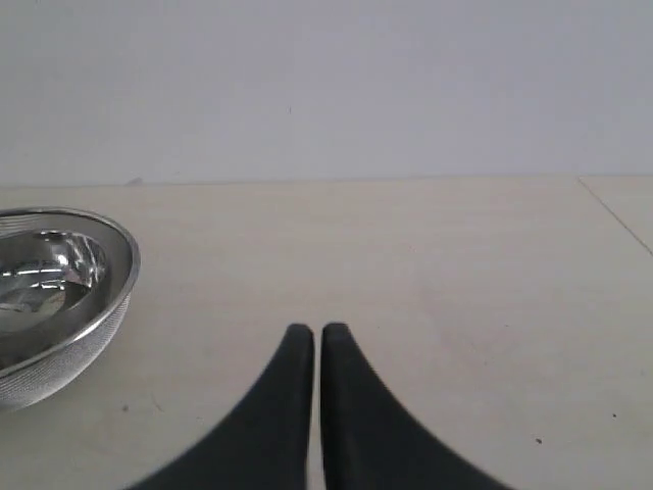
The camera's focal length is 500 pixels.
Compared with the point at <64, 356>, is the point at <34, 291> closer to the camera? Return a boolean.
False
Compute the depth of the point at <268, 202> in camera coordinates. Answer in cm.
61.9 cm from the camera.
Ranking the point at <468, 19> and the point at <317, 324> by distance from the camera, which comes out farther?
Looks like the point at <468, 19>.
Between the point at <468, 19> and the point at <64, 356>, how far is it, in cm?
They're about 50.4 cm apart.
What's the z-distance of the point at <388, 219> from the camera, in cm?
Looks like 57.7 cm.
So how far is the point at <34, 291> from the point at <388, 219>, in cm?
Just about 35.6 cm.
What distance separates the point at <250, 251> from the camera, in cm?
Roughly 52.6 cm from the viewpoint.
